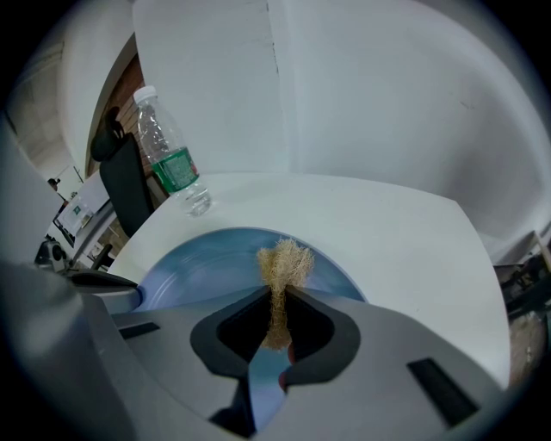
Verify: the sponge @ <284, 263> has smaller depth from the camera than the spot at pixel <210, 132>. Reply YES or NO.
YES

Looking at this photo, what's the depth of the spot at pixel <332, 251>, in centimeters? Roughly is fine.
15 centimeters

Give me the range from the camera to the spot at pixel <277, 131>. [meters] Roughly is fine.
0.24 meters

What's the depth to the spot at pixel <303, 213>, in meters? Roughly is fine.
0.20 meters

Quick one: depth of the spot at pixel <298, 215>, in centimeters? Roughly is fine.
19 centimeters

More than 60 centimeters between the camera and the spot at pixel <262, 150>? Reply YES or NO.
NO

